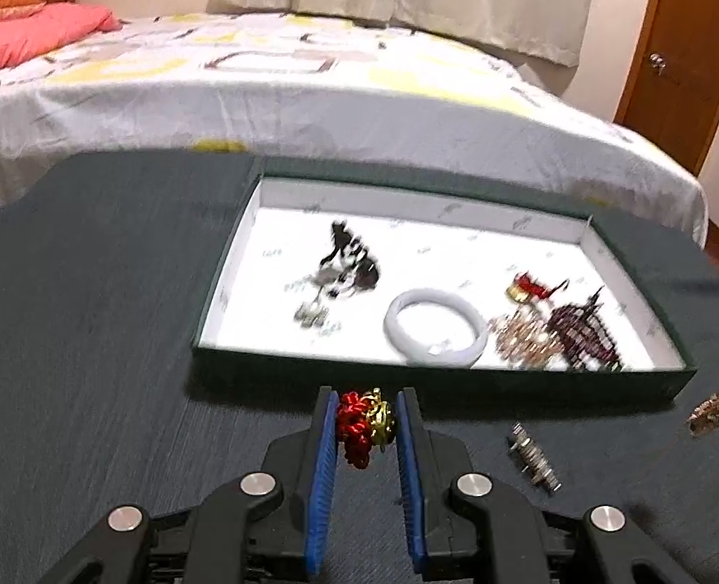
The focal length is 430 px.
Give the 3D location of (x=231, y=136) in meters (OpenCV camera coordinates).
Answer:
(-0.175, -0.211, 0.548)

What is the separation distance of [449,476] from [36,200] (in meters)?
0.473

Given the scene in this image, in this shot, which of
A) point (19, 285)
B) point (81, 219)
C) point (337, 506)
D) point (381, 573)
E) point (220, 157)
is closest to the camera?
point (381, 573)

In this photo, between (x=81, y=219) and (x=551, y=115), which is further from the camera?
(x=551, y=115)

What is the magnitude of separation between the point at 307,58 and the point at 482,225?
548 millimetres

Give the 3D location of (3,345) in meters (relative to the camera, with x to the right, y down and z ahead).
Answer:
(-0.238, 0.035, 0.215)

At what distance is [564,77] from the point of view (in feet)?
5.889

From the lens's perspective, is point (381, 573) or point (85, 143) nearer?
point (381, 573)

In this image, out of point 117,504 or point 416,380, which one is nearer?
point 117,504

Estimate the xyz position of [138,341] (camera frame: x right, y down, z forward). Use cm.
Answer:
(-13.6, 3.0, 24.2)

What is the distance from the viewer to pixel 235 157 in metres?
0.517

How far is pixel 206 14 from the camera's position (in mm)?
1572

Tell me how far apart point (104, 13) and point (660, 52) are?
2.599m

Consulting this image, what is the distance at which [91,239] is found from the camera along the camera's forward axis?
317 millimetres

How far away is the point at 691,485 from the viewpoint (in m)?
0.200

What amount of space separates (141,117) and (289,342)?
473 mm

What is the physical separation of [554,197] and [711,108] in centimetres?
242.8

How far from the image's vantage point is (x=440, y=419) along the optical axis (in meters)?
0.231

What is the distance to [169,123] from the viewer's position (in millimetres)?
536

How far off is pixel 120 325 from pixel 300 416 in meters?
0.134

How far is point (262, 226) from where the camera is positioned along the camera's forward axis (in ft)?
1.176

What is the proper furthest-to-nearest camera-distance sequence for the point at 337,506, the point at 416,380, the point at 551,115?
1. the point at 551,115
2. the point at 416,380
3. the point at 337,506

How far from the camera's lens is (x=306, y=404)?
0.750ft
